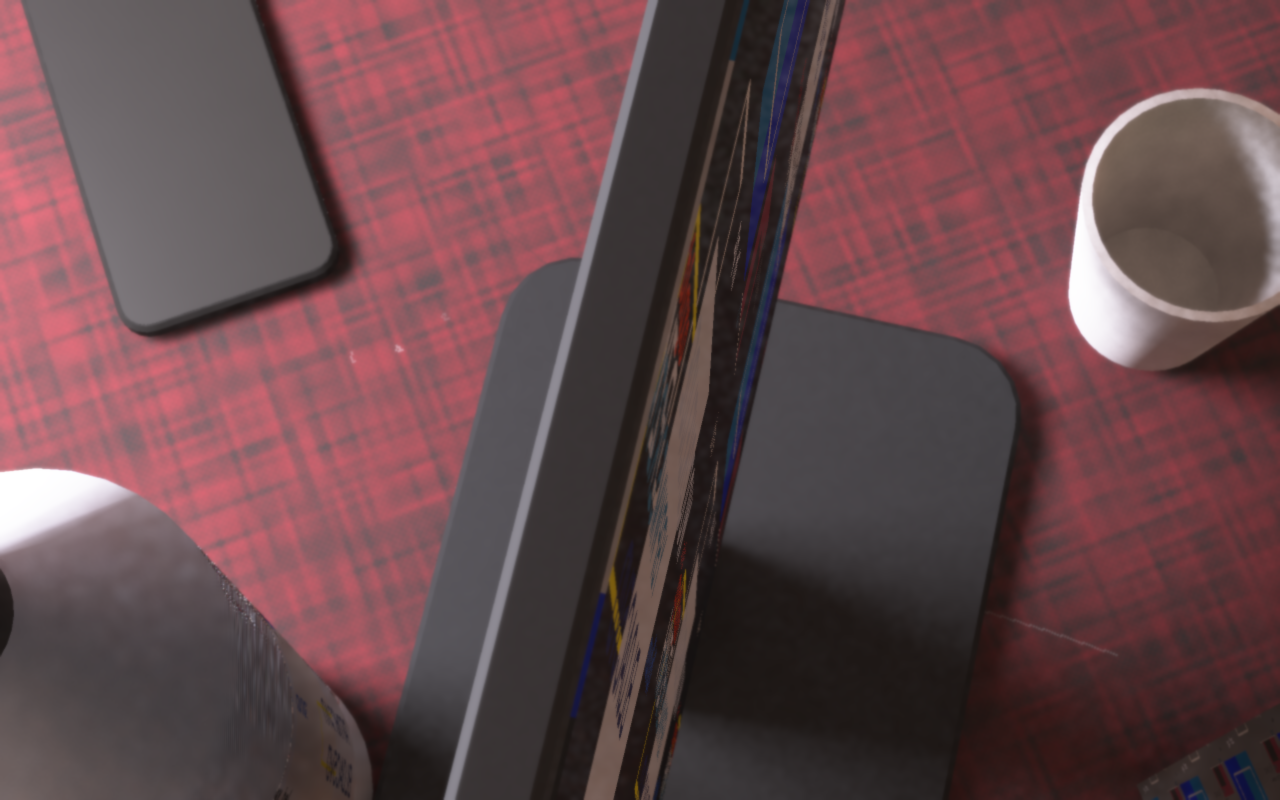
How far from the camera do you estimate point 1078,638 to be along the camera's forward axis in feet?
2.329

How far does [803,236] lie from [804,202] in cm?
1.2

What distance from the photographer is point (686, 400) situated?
26.2cm

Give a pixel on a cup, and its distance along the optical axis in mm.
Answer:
(1178,228), 739 mm

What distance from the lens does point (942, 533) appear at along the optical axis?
0.709 metres

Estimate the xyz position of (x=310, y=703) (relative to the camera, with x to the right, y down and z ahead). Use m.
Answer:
(-0.085, 0.078, 0.584)

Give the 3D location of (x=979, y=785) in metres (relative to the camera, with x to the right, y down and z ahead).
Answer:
(0.104, 0.118, 0.698)

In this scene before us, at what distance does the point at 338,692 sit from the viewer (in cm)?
70.8

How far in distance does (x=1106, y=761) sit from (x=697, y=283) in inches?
19.70

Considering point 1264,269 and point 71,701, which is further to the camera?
point 1264,269

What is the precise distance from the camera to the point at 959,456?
0.716 meters

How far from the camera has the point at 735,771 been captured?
690 millimetres

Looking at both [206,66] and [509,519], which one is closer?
[509,519]

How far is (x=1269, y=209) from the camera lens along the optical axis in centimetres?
69.2

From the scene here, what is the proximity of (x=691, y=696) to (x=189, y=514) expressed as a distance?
0.171m

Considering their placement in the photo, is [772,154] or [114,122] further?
[114,122]

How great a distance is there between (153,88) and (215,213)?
5.0 centimetres

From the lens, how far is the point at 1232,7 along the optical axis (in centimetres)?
76.9
